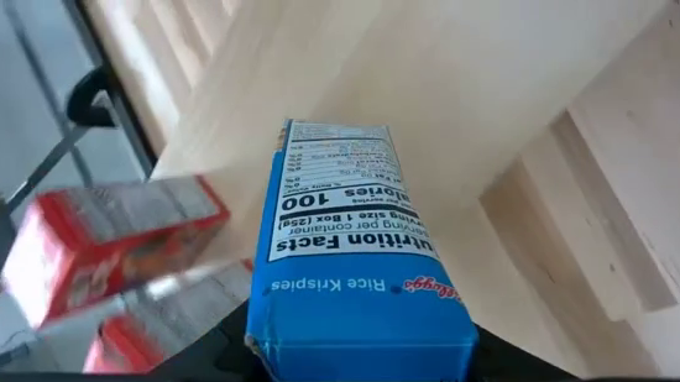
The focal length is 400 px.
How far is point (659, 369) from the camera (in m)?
0.301
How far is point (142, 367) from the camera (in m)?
0.182
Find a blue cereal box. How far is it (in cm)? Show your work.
Pixel: (365, 284)
Edges: (251, 278), (456, 292)
Apparent size = sqrt((456 - 251)^2 + (292 - 278)^2) = 205 px
Physical size ≈ 3.8 cm
Distance = focal length * physical size / apparent size = 400 * 3.8 / 205 = 7.4 cm
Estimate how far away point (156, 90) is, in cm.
49.3
